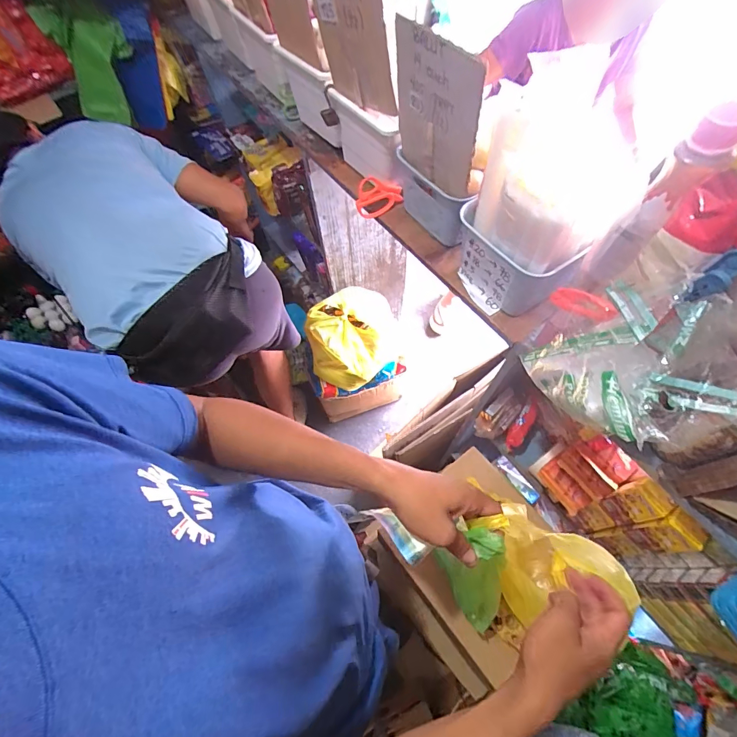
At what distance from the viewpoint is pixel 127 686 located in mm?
185

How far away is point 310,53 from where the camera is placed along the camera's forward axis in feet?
2.539

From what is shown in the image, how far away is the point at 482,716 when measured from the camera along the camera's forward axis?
1.113ft

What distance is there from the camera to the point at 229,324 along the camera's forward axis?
0.645 m

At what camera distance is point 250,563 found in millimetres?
301

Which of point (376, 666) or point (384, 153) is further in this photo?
point (384, 153)

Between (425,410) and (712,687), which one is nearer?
(712,687)

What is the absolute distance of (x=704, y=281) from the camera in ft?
1.058

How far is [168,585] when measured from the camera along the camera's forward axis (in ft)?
0.746

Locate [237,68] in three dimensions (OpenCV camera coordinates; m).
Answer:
(-0.343, -0.782, 1.024)

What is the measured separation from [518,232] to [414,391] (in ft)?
4.148

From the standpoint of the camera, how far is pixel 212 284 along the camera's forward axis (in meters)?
0.657

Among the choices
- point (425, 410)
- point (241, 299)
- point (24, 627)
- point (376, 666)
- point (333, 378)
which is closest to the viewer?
point (24, 627)

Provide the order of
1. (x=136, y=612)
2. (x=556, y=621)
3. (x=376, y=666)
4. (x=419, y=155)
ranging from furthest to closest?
1. (x=419, y=155)
2. (x=376, y=666)
3. (x=556, y=621)
4. (x=136, y=612)

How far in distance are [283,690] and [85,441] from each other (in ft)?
0.691

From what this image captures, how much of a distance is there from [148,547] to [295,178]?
1071 millimetres

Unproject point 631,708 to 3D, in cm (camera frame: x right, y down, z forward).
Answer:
(47.3, 61.1, 70.7)

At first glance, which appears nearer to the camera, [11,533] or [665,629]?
[11,533]

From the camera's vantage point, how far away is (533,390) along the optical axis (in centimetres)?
80.1

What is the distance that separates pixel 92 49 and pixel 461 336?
4.849 ft

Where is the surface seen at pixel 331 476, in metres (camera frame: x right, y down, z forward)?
(-0.038, 0.111, 0.404)

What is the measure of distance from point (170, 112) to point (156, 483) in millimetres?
1513

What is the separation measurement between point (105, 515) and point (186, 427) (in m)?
0.162
